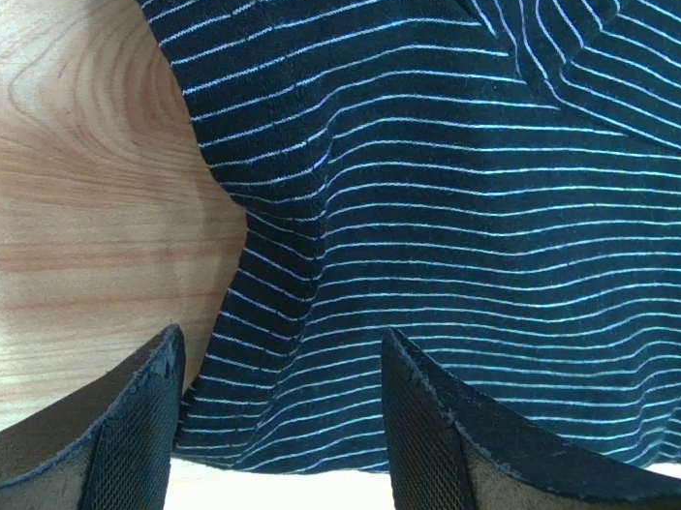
| true distance point (222, 25) to point (419, 340) | 10 cm |
| estimated depth of point (444, 94) | 15 cm |
| far object point (419, 340) vs point (507, 500) | Point (419, 340) |
